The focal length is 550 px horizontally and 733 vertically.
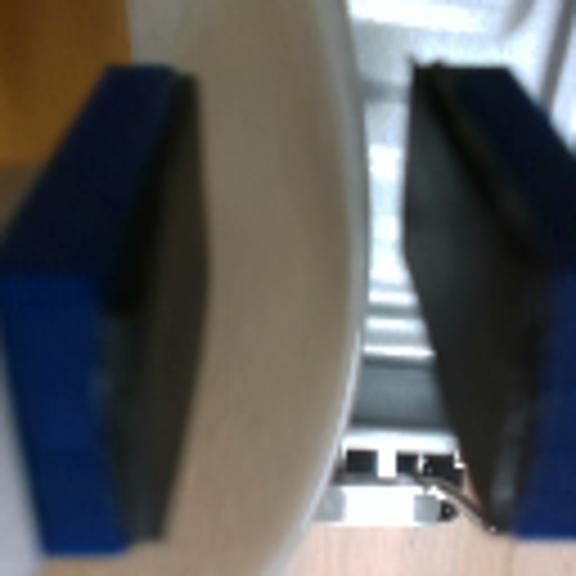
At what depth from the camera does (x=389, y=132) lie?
213mm

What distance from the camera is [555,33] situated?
0.201 m

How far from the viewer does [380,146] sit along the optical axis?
0.704 ft

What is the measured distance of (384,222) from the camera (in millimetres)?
227

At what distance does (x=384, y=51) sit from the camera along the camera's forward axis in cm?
20.0
